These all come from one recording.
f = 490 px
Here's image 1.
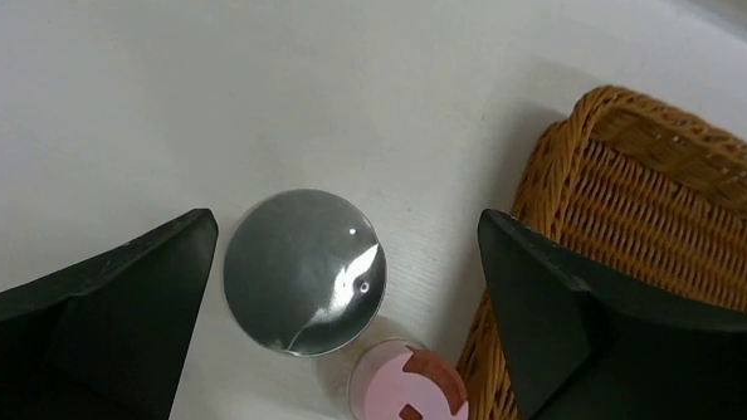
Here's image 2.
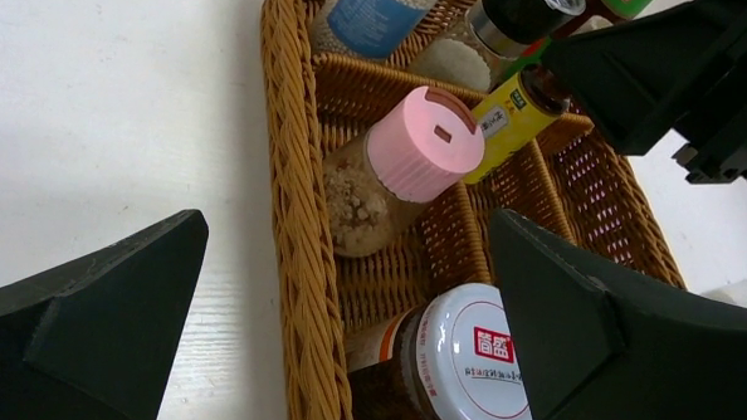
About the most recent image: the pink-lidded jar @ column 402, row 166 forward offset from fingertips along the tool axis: 6.0 cm
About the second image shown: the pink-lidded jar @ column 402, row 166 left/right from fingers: right 2.3 cm
